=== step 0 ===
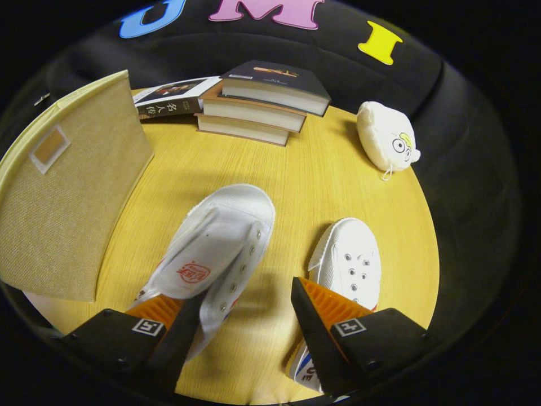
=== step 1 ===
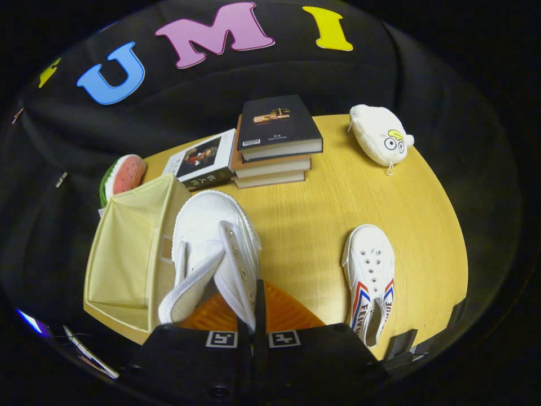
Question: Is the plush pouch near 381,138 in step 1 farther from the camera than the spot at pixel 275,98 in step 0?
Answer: yes

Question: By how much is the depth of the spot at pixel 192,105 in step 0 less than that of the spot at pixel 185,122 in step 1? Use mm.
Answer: 393 mm

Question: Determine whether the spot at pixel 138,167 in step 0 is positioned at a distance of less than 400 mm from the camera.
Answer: yes

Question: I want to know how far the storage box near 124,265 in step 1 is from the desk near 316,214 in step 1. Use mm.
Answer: about 443 mm

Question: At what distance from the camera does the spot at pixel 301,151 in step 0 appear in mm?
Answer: about 326 mm

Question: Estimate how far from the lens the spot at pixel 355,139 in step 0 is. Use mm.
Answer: about 416 mm

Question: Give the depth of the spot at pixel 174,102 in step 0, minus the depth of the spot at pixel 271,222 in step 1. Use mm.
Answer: -133 mm

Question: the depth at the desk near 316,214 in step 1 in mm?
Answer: about 371 mm

